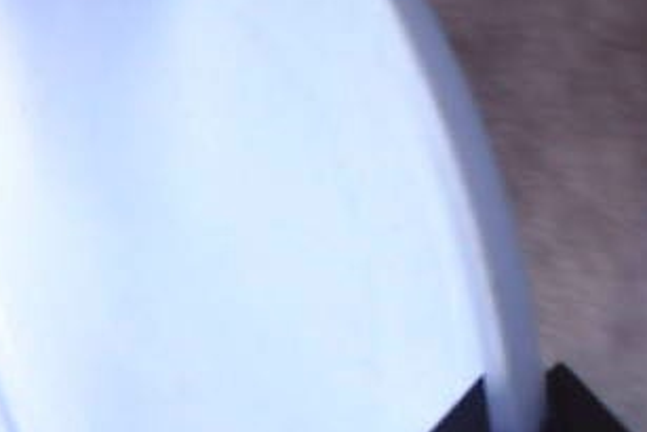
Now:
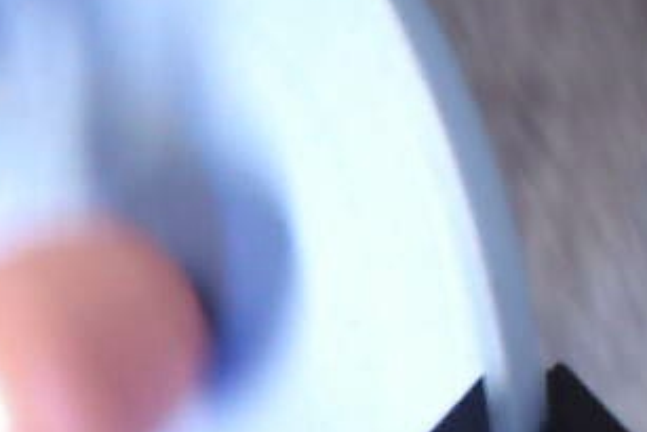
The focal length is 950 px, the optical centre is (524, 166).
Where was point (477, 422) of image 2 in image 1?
on the gripper
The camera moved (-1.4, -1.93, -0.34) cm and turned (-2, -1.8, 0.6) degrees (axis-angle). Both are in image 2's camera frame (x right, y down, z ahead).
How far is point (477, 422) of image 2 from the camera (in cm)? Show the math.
In image 1: it moves with the camera, so can't triangulate
Depth by eye ≈ 10.3 cm
